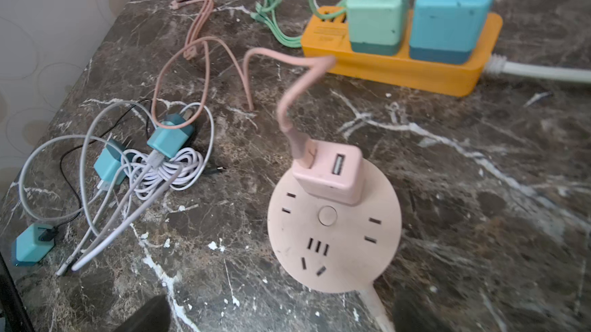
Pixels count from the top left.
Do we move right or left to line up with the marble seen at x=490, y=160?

right

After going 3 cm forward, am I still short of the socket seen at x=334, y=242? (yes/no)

Yes

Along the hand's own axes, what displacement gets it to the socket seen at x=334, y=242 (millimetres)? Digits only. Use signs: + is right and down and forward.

+40, +27, +65

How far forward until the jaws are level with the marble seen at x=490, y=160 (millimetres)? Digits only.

93

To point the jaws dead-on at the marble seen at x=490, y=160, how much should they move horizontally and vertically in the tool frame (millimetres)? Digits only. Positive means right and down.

+158, -21

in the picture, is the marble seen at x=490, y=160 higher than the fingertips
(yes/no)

Yes

